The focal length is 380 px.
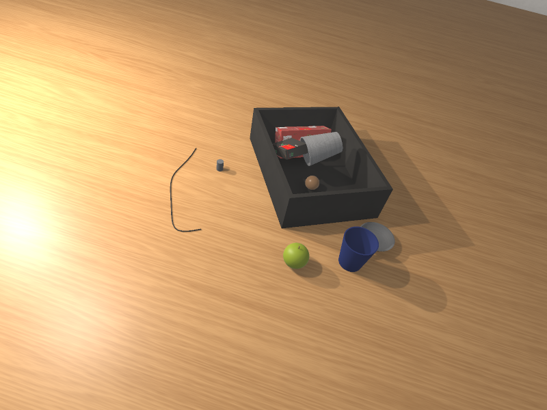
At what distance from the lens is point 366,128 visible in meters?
1.439

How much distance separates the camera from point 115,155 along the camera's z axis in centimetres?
112.3

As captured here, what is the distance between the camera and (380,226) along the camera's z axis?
3.490 feet

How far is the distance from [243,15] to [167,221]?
1471 mm

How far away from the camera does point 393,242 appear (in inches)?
40.30

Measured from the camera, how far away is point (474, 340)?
34.81 inches

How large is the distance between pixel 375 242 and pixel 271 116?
1.787 ft

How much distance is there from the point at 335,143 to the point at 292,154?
12.8 centimetres

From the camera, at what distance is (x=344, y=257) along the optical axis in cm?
93.6

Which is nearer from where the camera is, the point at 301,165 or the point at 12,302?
the point at 12,302

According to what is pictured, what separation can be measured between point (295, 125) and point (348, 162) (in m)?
0.220

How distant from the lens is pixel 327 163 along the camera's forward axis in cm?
124.8

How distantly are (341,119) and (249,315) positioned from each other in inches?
28.51

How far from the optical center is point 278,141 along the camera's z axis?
3.795 feet

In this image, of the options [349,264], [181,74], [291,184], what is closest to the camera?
[349,264]

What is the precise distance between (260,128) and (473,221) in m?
0.721

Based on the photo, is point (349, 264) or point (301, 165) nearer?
point (349, 264)

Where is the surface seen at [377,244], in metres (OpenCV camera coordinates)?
(0.253, 0.098, 0.921)

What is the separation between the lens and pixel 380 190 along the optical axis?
1019 millimetres

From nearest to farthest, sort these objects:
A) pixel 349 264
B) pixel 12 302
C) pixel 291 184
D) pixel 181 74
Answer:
1. pixel 12 302
2. pixel 349 264
3. pixel 291 184
4. pixel 181 74

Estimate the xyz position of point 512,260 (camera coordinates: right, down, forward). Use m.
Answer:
(0.686, 0.158, 1.082)

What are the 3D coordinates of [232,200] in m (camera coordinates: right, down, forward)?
(-0.116, -0.013, 1.071)
